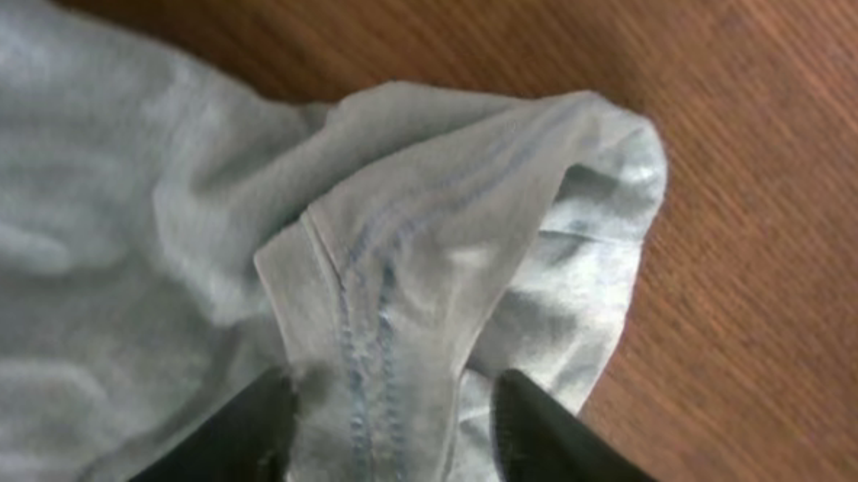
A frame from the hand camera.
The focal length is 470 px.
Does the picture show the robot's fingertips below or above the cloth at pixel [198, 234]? Below.
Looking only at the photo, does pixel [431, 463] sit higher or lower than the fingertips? Lower.
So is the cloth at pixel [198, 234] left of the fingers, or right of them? Left.
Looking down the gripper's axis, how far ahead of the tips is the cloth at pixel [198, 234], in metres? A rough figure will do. 0.02 metres.
